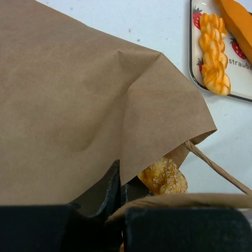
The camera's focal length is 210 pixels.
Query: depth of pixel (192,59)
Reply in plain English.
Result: Roughly 17.6 inches.
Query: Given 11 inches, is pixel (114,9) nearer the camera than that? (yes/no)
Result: No
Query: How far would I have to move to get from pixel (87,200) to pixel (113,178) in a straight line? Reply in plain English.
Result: Best guess: 1.1 inches.
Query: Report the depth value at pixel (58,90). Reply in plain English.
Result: That's 12.4 inches.
